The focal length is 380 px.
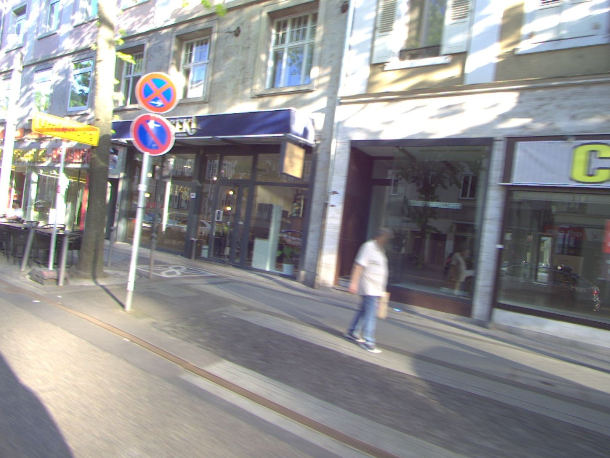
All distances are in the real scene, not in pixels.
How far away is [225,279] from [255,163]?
11.2 ft

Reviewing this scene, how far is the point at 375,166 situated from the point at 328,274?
128 inches

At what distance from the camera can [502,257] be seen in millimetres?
6832

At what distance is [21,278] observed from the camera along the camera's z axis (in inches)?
291

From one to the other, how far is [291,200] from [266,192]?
60.5 inches

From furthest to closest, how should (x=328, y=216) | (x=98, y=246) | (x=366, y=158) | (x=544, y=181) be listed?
(x=366, y=158) > (x=328, y=216) > (x=98, y=246) > (x=544, y=181)

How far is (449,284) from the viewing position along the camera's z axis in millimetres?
10358

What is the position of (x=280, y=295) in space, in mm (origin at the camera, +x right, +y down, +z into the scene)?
(-515, 1390, 8131)

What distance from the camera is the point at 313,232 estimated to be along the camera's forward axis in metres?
9.50

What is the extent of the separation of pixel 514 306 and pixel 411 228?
5898 mm

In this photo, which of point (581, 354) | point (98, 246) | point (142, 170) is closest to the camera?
point (581, 354)

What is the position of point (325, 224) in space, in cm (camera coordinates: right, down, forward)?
(51, -9, 918)

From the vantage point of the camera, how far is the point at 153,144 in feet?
19.2

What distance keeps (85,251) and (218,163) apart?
16.5ft

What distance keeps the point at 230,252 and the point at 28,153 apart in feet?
46.5

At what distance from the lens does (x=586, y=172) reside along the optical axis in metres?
6.08

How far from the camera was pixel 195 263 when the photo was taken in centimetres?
1166

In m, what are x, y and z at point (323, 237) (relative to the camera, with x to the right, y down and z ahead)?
(0.47, 0.19, 9.13)

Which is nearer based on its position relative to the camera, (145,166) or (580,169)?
(580,169)

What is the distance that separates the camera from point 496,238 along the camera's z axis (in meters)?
6.96

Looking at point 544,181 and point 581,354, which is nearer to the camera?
point 581,354

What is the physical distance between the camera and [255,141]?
33.0 ft

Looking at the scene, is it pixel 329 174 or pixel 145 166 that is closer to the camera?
pixel 329 174
